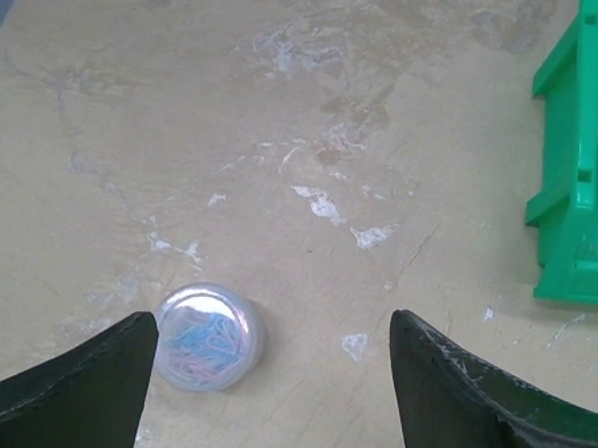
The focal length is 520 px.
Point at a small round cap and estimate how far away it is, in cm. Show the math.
Location: (208, 337)
Edge pixels: (207, 392), (210, 284)
Span in the image = √((210 - 207)² + (392 - 284)²) = 108 px
True span ≈ 5.7 cm
Depth = focal length · true span / span in the image = 520 · 5.7 / 108 = 27.4 cm
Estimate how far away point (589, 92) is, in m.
0.264
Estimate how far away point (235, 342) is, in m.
0.277
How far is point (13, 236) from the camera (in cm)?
35.9
